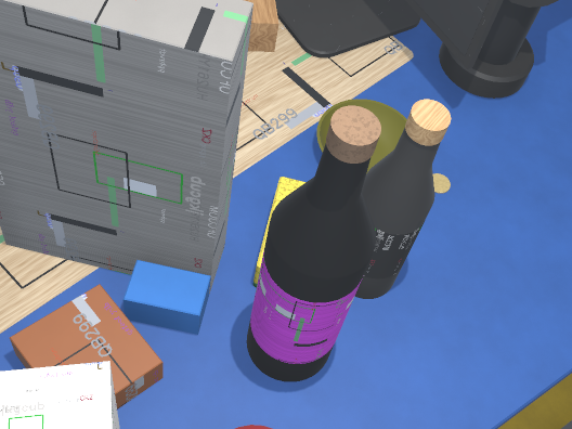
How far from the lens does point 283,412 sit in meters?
0.666

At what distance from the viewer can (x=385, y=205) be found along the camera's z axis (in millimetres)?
620

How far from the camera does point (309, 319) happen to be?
579 millimetres

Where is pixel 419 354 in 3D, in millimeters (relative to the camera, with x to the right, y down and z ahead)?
(123, 129, 711)

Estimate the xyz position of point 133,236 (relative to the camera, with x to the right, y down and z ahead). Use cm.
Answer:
(-12.6, 1.9, 66.4)

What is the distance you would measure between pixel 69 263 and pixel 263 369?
0.654ft

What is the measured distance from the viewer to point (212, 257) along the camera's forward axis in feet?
2.179

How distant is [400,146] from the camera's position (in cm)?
58.8

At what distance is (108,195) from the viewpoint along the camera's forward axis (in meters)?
0.621

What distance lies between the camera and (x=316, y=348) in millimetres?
629

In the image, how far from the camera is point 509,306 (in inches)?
29.62
